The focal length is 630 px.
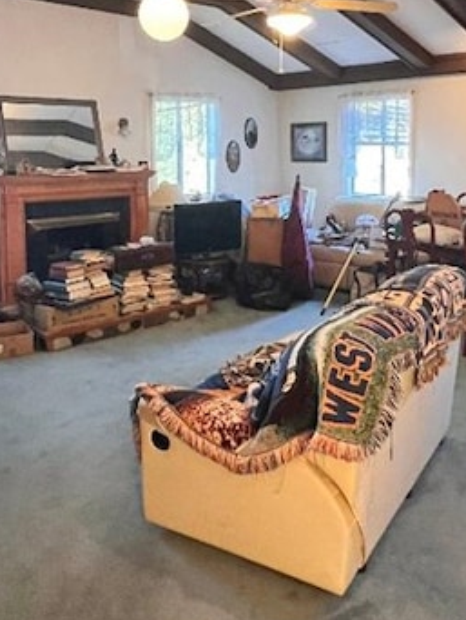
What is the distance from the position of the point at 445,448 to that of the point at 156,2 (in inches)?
117

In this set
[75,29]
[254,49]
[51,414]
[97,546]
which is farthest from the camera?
[254,49]

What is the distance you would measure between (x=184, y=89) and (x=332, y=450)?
5605 mm

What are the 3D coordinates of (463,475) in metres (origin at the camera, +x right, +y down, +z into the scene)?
(1.08, 0.74, 3.11)

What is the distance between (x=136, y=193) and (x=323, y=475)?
175 inches

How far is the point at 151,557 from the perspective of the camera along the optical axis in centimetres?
259

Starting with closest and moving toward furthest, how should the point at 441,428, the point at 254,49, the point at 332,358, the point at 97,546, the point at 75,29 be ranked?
the point at 332,358 < the point at 97,546 < the point at 441,428 < the point at 75,29 < the point at 254,49

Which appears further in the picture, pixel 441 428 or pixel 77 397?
pixel 77 397

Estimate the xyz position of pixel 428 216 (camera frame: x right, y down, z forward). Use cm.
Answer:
(164, -81, 516)

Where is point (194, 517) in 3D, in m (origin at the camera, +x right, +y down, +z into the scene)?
(-0.14, 0.75, 2.58)

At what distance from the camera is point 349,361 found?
2.04m

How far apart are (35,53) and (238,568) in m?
4.97

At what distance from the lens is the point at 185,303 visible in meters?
5.94

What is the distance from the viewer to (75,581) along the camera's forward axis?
2.48 m

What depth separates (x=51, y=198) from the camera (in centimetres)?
552

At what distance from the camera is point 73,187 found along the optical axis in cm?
562

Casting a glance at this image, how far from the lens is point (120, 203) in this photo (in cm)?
611

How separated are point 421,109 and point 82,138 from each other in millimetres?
3610

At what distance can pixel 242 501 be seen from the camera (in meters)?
2.41

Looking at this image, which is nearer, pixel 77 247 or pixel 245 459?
pixel 245 459

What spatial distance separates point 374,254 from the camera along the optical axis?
20.6ft

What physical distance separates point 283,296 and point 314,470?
4.12 metres

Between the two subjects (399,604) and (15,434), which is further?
(15,434)
